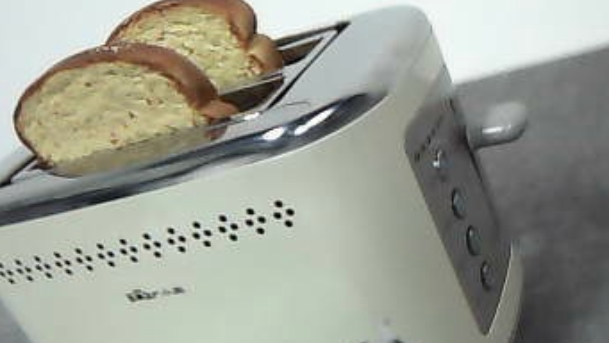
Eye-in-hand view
In the real world, how wide is the bread at column 120, row 95?
Options: 4.5 cm | 7.7 cm
-> 4.5 cm
What distance is the cream toaster at column 195, row 281 from the camera at?
Options: 19.2 cm | 119.6 cm | 35.3 cm | 65.0 cm
-> 35.3 cm
What's the distance from my viewpoint to the bread at column 120, row 95?
Options: 61.2 cm | 11.6 cm | 20.2 cm | 35.2 cm
-> 35.2 cm
If you stretched a string from the bread at column 120, row 95 straight to the cream toaster at column 195, row 281, how long would it be?
Options: 8.7 cm | 15.0 cm
-> 8.7 cm
